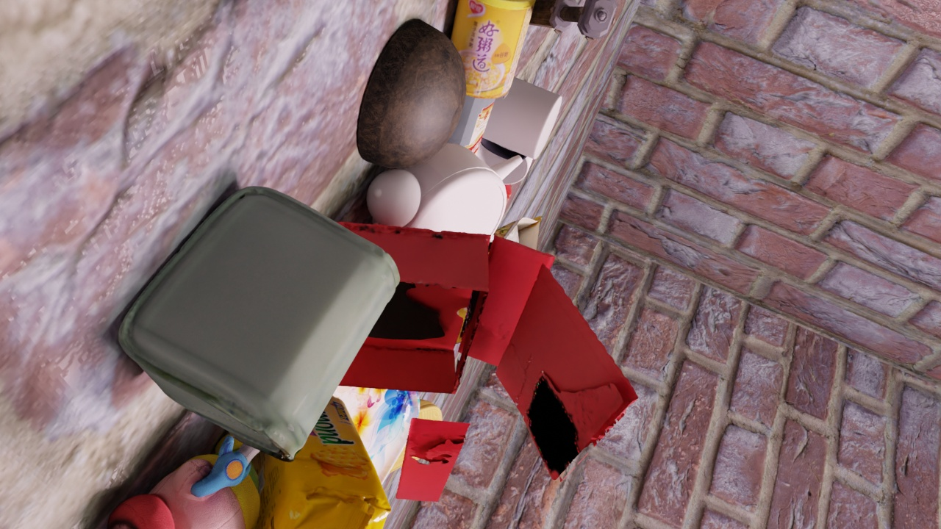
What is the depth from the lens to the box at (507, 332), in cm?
60.4
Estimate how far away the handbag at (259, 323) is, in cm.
37.7
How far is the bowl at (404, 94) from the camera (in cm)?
55.0
